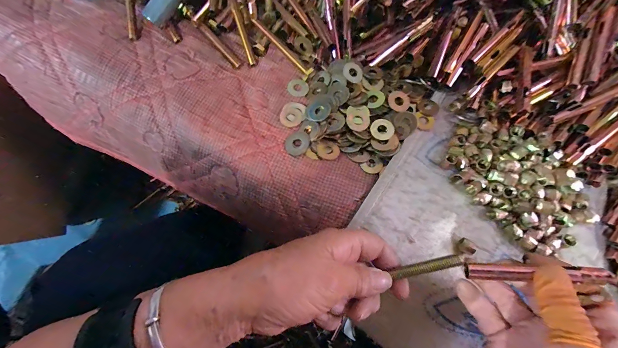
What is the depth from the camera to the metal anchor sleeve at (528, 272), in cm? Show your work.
Opposite edges: (463, 270), (616, 277)
Actual span parallel to the image plane ≈ 10.3 cm
Span in pixels = √((616 − 463)² + (277 − 270)²) = 153 px
Focal length ≈ 270 px
Depth = focal length × actual span / span in pixels = 270 × 10.3 / 153 = 18.2 cm
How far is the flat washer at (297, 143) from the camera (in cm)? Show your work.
Opposite edges: (298, 130), (298, 156)
Actual span parallel to the image plane ≈ 2.7 cm
Span in pixels = 156 − 130 = 26 px
Depth = focal length × actual span / span in pixels = 270 × 2.7 / 26 = 28.0 cm
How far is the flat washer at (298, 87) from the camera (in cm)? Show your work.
Opposite edges: (286, 87), (309, 87)
Actual span parallel to the image plane ≈ 2.6 cm
Span in pixels = 309 − 286 = 23 px
Depth = focal length × actual span / span in pixels = 270 × 2.6 / 23 = 30.5 cm
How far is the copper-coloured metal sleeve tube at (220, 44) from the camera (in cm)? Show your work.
Opposite edges: (200, 23), (239, 67)
Actual span parallel to the image plane ≈ 7.0 cm
Span in pixels = √((239 − 200)² + (67 − 23)²) = 59 px
Depth = focal length × actual span / span in pixels = 270 × 7.0 / 59 = 32.0 cm
